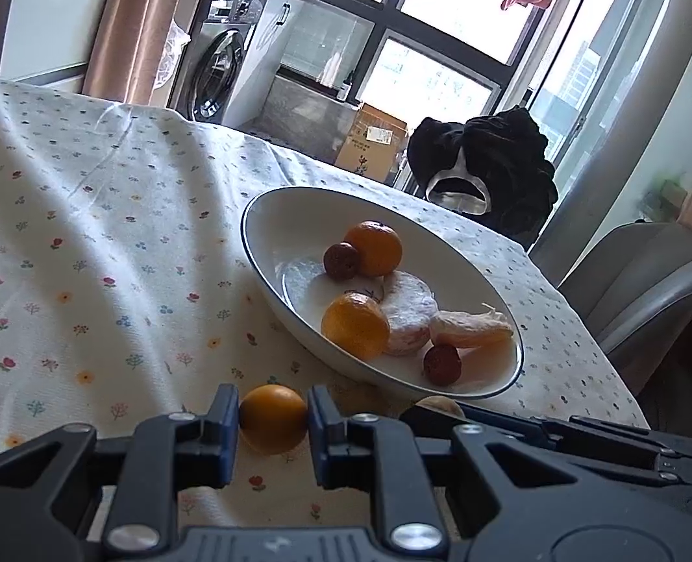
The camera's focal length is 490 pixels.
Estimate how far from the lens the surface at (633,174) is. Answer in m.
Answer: 1.2 meters.
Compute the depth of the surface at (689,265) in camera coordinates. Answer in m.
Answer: 1.0 meters.
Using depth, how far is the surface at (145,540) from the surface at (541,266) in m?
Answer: 1.5 meters.
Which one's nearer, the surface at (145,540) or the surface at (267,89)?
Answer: The surface at (145,540).
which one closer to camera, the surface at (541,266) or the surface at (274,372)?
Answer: The surface at (274,372).
